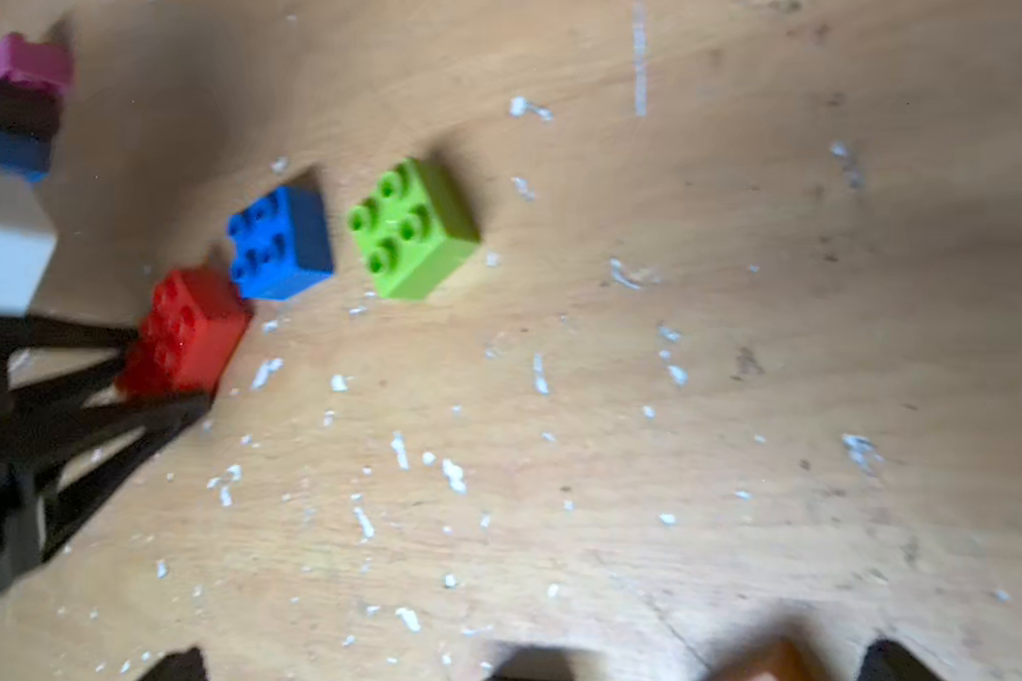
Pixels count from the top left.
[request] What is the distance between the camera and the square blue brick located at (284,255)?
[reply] 248 mm
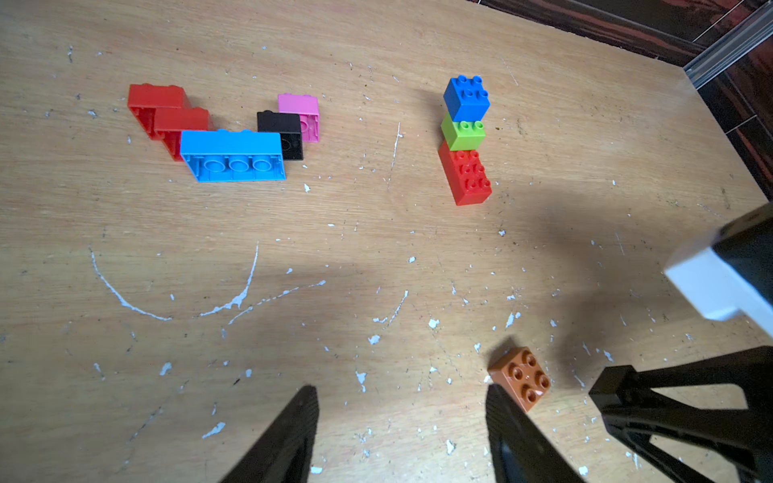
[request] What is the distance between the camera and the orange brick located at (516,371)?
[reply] 206 mm
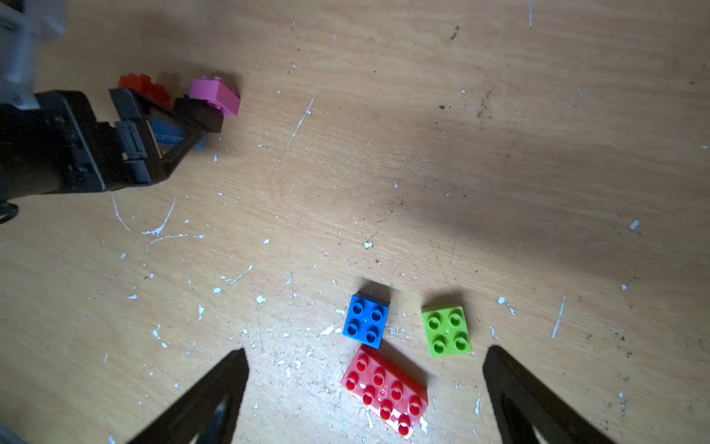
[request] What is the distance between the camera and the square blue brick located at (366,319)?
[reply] 206 mm
